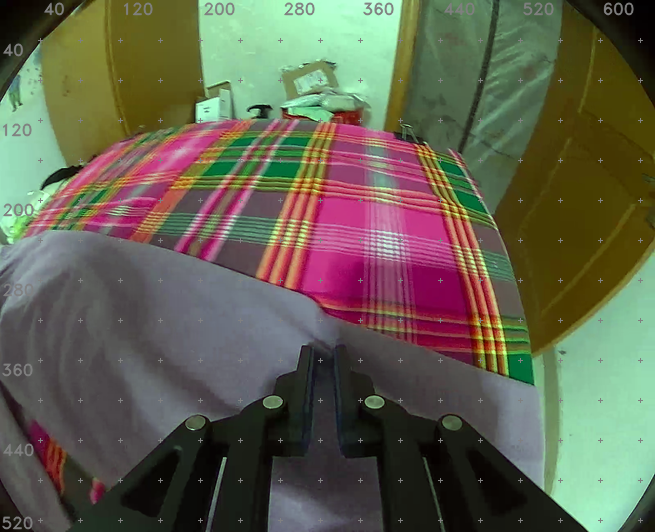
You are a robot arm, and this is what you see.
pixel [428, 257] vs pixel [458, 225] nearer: Pixel [428, 257]
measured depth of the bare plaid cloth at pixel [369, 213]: 20 centimetres
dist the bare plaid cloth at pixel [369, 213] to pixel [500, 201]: 162 centimetres
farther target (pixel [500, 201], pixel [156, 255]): Pixel [500, 201]
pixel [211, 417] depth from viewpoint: 11 centimetres
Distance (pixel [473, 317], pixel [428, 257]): 6 centimetres
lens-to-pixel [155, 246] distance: 17 centimetres
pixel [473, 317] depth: 15 centimetres
